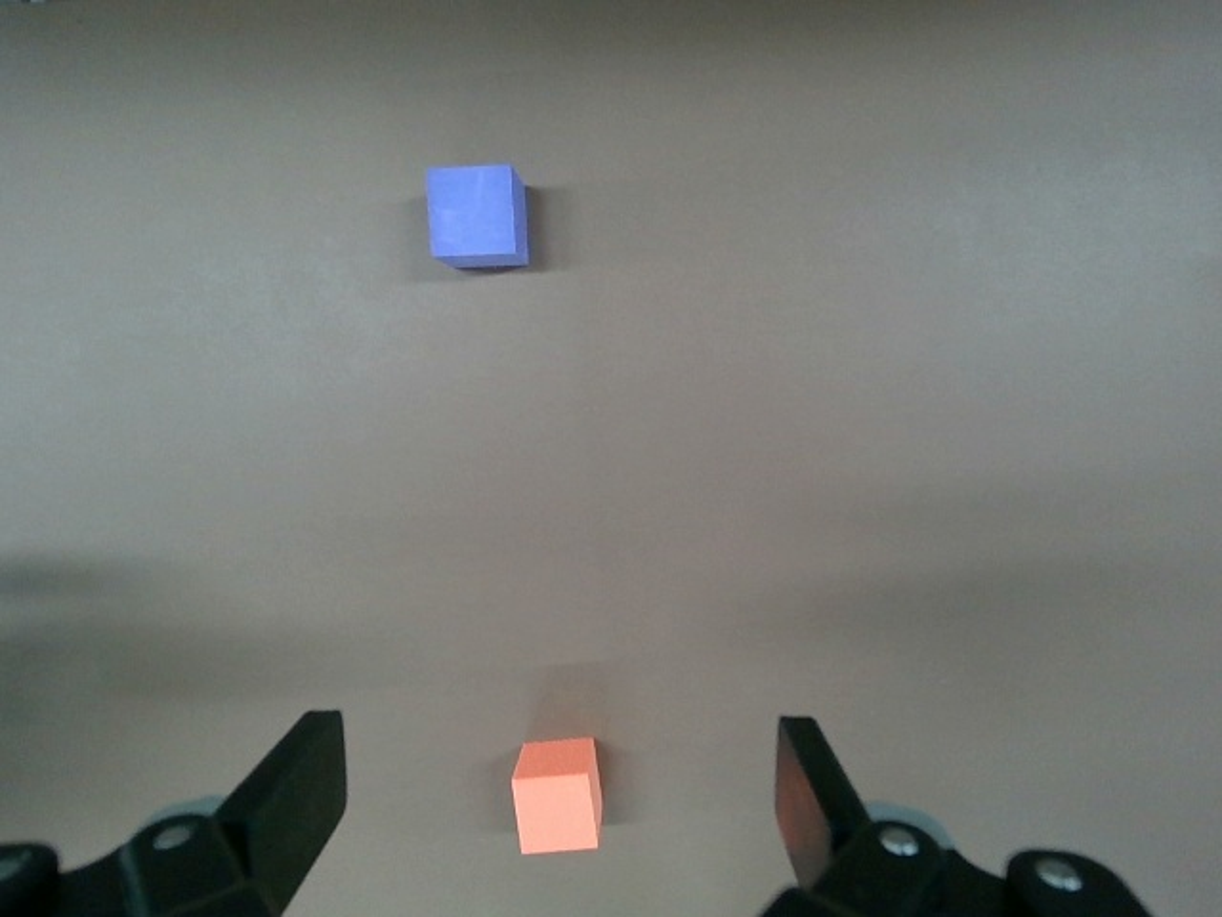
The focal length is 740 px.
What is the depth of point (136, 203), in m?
0.572
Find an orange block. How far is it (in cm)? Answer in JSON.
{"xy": [558, 795], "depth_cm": 56.9}
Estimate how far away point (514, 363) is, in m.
0.582
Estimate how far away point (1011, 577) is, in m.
0.594
